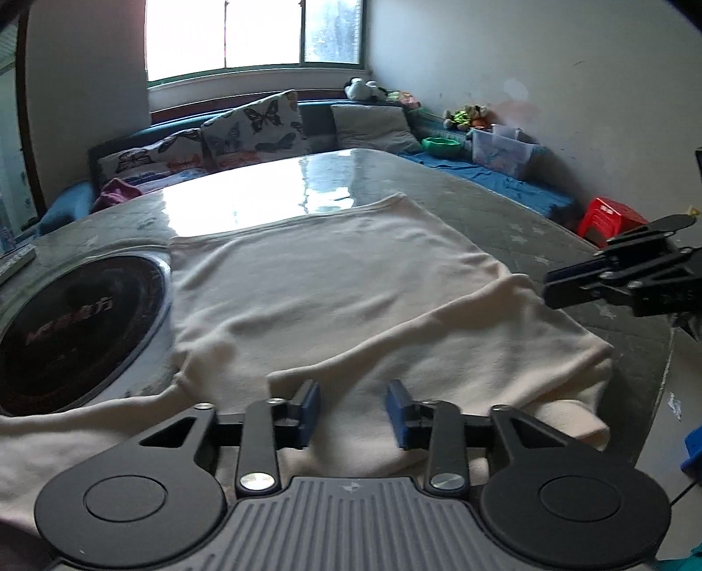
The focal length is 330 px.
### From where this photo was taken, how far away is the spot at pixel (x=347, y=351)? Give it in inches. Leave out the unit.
7.1

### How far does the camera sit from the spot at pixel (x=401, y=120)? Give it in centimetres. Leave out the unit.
201.2

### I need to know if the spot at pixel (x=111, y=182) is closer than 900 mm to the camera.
No

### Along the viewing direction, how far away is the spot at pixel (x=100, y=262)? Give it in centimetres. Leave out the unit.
29.0

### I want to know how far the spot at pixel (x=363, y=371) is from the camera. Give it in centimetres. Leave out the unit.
17.6

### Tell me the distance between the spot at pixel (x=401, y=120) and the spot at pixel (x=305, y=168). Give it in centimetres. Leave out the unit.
189.5

